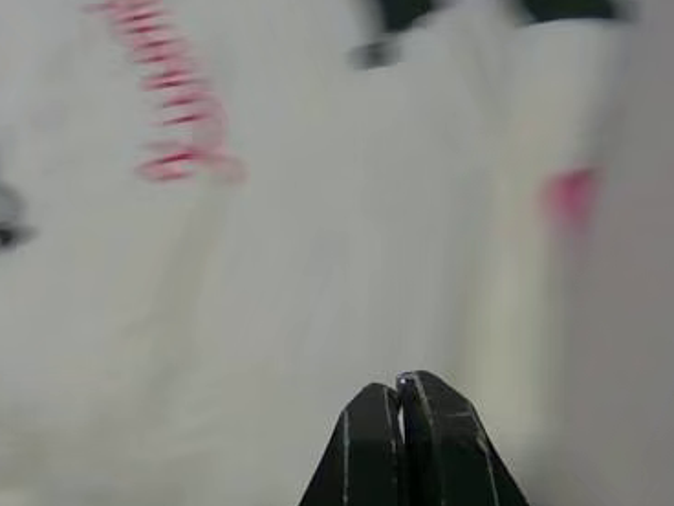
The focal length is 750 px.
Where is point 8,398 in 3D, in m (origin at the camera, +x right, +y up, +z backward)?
(-0.167, -0.074, -0.372)

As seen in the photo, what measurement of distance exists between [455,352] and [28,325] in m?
0.217

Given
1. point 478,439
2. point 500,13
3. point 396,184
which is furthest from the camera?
point 500,13

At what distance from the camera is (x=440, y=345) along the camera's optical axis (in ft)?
1.189

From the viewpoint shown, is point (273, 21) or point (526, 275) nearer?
point (526, 275)

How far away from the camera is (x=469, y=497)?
0.243 feet

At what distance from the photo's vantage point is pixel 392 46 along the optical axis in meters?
0.452

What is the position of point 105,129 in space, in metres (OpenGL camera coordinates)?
(-0.131, 0.069, -0.430)

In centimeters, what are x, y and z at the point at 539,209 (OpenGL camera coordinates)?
(10.7, 2.2, -39.5)

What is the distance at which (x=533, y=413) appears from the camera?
0.353 metres

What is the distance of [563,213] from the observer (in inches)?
15.45

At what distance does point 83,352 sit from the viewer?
1.229ft

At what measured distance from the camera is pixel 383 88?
438 mm

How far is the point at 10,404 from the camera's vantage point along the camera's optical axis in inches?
14.62

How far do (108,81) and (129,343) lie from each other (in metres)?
0.165

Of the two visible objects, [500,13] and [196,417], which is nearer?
[196,417]

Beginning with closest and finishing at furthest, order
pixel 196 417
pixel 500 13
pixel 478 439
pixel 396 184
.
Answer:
pixel 478 439 → pixel 196 417 → pixel 396 184 → pixel 500 13

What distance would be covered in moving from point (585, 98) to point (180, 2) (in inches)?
9.89

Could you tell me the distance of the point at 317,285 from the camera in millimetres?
381

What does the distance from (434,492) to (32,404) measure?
0.343 m

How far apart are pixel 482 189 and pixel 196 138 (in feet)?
0.532

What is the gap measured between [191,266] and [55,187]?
90 mm
